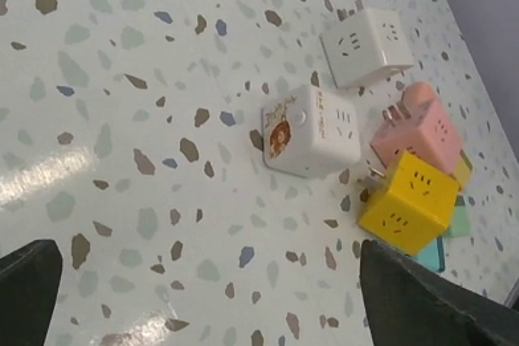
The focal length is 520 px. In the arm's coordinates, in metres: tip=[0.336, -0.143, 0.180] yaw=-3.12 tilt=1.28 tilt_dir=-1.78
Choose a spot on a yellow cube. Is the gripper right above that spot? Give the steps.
Yellow cube: at (408, 212)
Spot straight below the gripper: (23, 301)
Error right in the picture ≈ 0.289 m
Error up in the picture ≈ 0.087 m
Picture right, in the arm's axes = (cos(yaw), sin(yaw)) = (cos(-3.12), sin(-3.12)) = (-1.000, -0.022)
Picture up, in the arm's axes = (-sin(yaw), cos(yaw)) = (0.022, -1.000)
Move = error right × picture right + error up × picture up = 0.289 × (-1.000, -0.022) + 0.087 × (0.022, -1.000) = (-0.287, -0.093) m
Target = tip + move = (0.336, -0.143) + (-0.287, -0.093) = (0.049, -0.236) m
Length of the move = √((-0.287)² + (-0.093)²) = 0.302 m
Lined up (within 0.02 m)? 0.302 ≥ 0.02, so no
